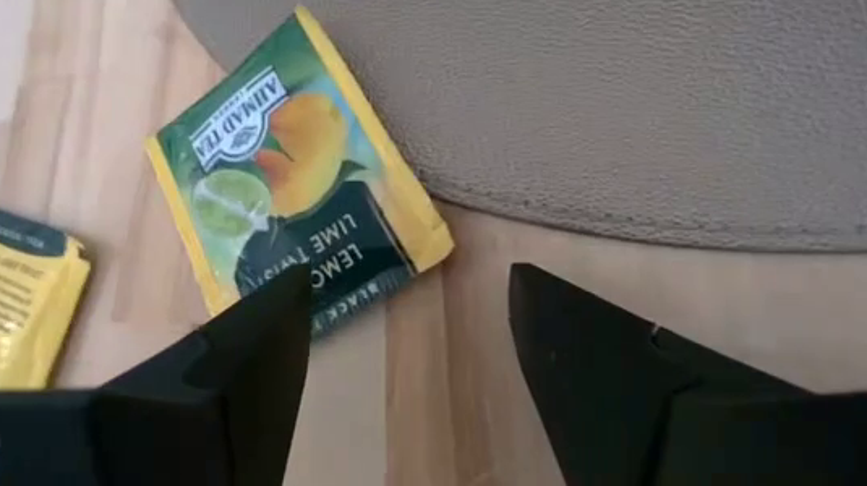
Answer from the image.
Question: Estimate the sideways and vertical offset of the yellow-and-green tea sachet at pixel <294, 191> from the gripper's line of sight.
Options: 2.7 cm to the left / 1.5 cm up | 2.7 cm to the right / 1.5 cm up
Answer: 2.7 cm to the left / 1.5 cm up

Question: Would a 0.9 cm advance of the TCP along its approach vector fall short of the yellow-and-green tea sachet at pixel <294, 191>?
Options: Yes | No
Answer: Yes

